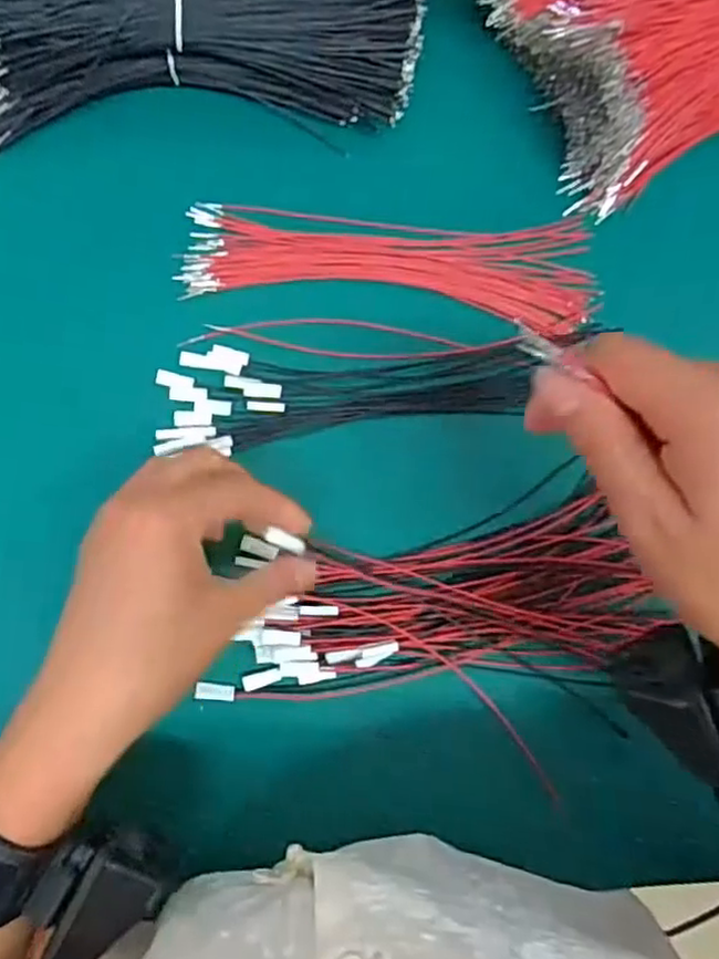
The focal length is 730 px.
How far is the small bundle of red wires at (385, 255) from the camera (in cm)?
39.2
